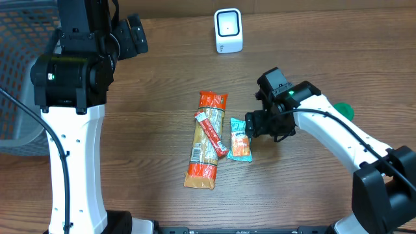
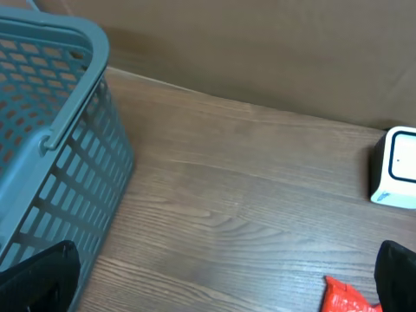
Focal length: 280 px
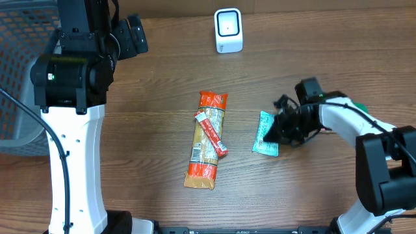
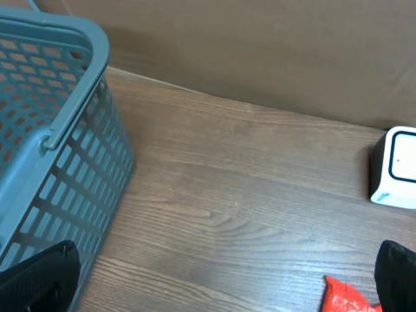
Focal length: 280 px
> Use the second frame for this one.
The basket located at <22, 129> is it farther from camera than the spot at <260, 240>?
Yep
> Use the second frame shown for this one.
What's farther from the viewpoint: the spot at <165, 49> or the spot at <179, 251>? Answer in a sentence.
Of the spot at <165, 49> and the spot at <179, 251>, the one sitting further away is the spot at <165, 49>.
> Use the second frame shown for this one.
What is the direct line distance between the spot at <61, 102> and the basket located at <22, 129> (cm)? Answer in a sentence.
Taking depth into account, the spot at <61, 102> and the basket located at <22, 129> are 12.6 centimeters apart.
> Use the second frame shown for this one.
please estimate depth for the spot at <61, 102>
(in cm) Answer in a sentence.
The photo places the spot at <61, 102> at a depth of 52.6 centimeters.
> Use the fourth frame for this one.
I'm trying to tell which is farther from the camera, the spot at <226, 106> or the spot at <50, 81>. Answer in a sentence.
Of the spot at <226, 106> and the spot at <50, 81>, the one farther from the camera is the spot at <226, 106>.
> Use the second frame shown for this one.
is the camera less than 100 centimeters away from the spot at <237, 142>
Yep
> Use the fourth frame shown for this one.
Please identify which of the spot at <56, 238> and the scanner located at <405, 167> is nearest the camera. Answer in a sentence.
Of the spot at <56, 238> and the scanner located at <405, 167>, the shallower in depth is the spot at <56, 238>.
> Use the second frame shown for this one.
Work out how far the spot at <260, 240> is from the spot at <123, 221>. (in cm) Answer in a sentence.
The estimated distance from the spot at <123, 221> to the spot at <260, 240> is 25.0 centimeters.
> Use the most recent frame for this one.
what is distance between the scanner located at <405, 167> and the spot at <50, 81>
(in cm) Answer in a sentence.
A straight line from the scanner located at <405, 167> to the spot at <50, 81> would be 61.8 centimeters long.
